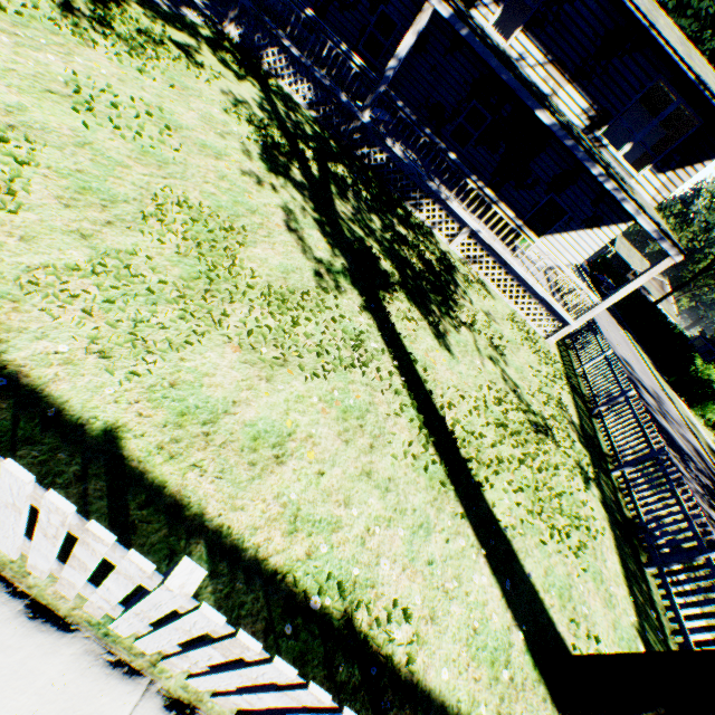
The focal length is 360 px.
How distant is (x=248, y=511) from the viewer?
10.2 ft

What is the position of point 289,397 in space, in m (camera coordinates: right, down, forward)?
(-0.78, 0.46, 4.15)

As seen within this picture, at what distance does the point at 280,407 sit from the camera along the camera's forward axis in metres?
3.99

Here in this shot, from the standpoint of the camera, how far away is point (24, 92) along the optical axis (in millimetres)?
4457

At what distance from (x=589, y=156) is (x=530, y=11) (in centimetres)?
726

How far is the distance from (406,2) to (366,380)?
16164mm

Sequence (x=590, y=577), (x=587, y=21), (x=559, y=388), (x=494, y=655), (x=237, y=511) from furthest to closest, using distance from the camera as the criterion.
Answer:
(x=587, y=21)
(x=559, y=388)
(x=590, y=577)
(x=494, y=655)
(x=237, y=511)

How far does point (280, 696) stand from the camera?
1704 millimetres

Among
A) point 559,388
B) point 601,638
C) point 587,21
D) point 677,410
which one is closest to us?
point 601,638

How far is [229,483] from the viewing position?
3.15 meters

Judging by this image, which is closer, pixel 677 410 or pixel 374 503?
pixel 374 503

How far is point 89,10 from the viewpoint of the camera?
6.79m

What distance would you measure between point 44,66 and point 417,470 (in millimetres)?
7597

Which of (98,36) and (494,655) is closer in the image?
(494,655)

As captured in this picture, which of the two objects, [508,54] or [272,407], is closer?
[272,407]

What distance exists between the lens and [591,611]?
5.21 m

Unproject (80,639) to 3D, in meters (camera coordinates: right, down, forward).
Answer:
(-1.57, 1.60, 2.03)

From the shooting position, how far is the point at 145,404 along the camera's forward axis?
3.11 metres

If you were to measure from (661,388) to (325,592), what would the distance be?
31046 mm

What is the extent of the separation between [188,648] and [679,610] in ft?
27.5

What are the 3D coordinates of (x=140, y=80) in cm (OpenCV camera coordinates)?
(-387, -493, 637)

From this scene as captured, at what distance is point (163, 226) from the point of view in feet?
14.9

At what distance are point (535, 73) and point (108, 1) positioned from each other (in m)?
13.6
